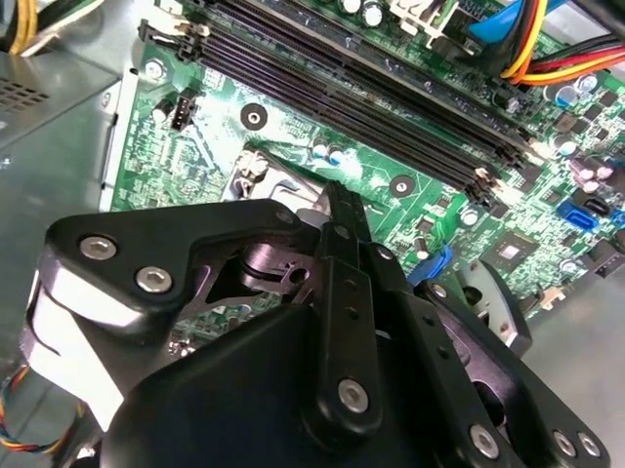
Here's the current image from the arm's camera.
- Tell me how far into the scene point (115, 239) sits, measured from the camera.
- 75 mm.
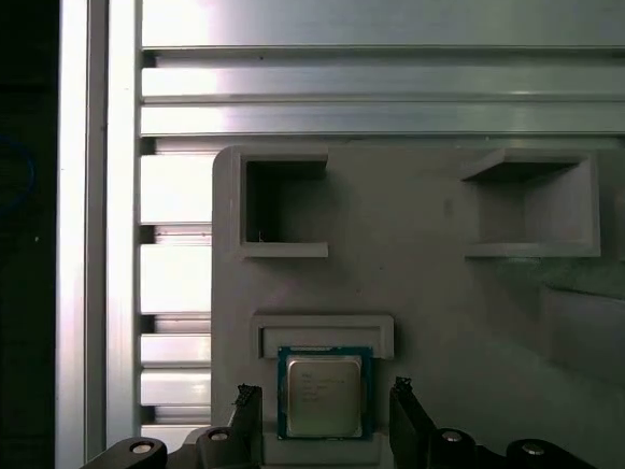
- Tell me how far into the scene point (14, 41) sits, measured from the camera.
- 1034 mm.
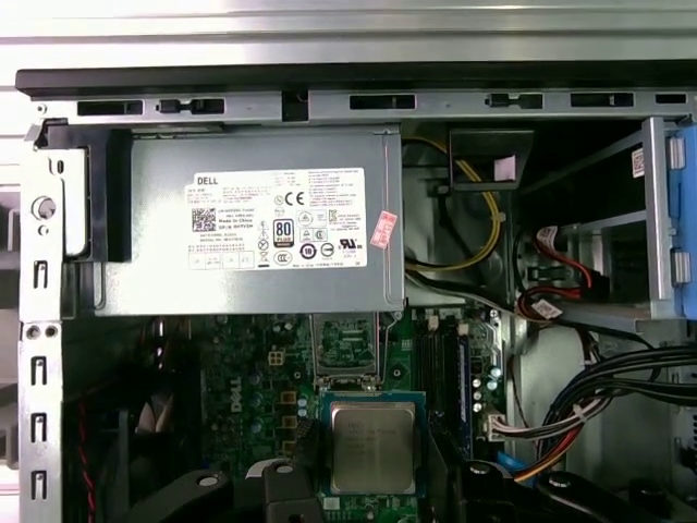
- Tell me how far into the scene point (85, 215) sits, measured from the camera.
- 172 mm.
